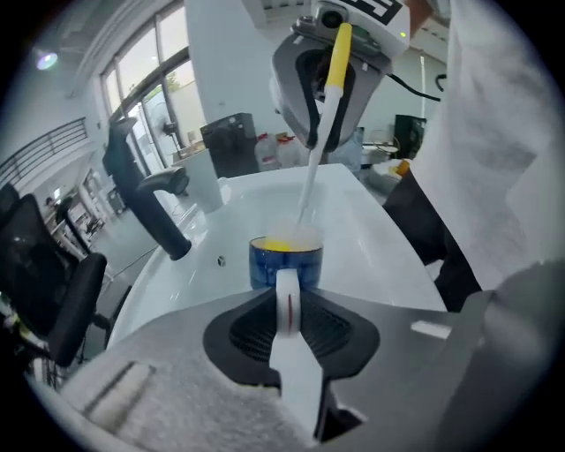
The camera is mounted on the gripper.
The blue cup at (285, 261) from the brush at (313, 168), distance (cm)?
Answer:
8.6
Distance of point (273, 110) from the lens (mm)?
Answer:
1620
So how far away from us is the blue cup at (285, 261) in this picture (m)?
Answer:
0.113
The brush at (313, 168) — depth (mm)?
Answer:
111
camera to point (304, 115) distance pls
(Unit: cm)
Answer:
8.2
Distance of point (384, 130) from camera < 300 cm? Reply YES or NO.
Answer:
YES
